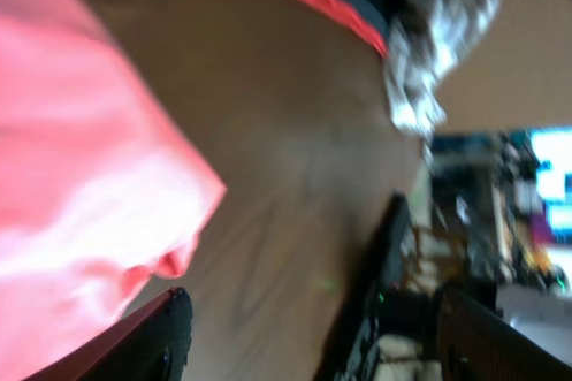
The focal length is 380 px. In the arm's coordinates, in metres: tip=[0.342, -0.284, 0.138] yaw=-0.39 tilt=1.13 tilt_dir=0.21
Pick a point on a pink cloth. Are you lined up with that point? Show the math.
Pink cloth: pixel (79, 189)
Where the gripper would land if it went straight down: (69, 266)
Gap right in the picture ≈ -0.001 m
Gap up in the picture ≈ 0.032 m
Picture right, in the arm's axes = (cos(yaw), sin(yaw)) = (cos(-0.39), sin(-0.39)) = (0.925, -0.380)
Picture up, in the arm's axes = (-sin(yaw), cos(yaw)) = (0.380, 0.925)
Move = gap right · picture right + gap up · picture up = -0.001 · (0.925, -0.380) + 0.032 · (0.380, 0.925) = (0.011, 0.030) m
New position = tip + move = (0.342, -0.284) + (0.011, 0.030) = (0.353, -0.254) m
Length of the move = √(0.011² + 0.030²) = 0.032 m
Lined up (within 0.02 m)? 0.032 ≥ 0.02, so no
